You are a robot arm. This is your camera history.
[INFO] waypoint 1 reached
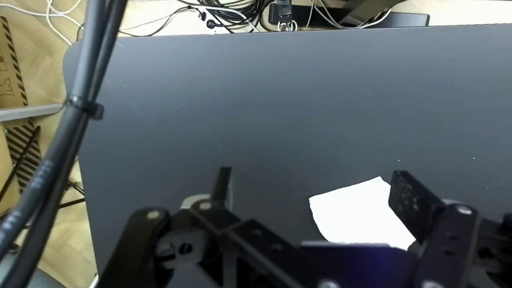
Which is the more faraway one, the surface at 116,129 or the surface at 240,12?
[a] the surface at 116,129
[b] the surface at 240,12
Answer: b
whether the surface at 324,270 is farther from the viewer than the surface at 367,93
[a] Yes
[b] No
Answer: b
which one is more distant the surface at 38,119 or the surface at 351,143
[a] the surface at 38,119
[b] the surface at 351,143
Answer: a
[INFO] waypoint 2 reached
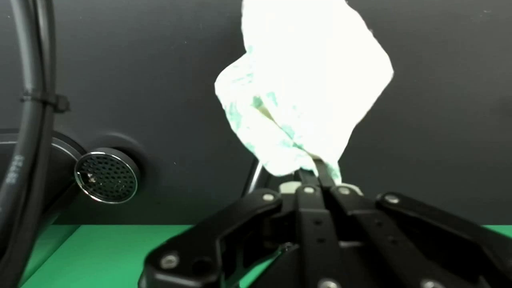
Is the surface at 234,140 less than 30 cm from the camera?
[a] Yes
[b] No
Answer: b
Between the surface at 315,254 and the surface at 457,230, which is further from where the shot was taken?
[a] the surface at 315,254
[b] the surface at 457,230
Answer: b
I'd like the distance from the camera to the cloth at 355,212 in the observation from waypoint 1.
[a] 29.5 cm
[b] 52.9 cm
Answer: b
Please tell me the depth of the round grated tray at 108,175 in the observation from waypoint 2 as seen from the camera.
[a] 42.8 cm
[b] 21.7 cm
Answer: a
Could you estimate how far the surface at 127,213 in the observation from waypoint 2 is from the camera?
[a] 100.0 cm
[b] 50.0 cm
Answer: b
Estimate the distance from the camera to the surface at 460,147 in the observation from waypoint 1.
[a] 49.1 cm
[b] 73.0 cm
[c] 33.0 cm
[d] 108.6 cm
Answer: a
